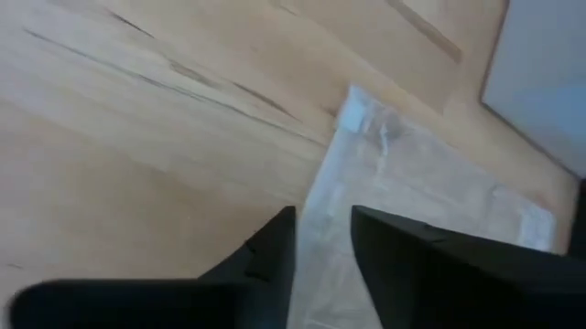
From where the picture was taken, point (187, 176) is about 0.112 m away.
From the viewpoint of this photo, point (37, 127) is 0.097 m away.
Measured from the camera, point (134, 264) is 0.103 m away.
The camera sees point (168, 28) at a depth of 0.114 m.
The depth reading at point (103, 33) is 0.106 m.
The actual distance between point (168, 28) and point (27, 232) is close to 0.085 m.
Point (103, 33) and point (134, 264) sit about 0.084 m from each other.
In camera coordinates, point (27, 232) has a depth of 0.094 m.
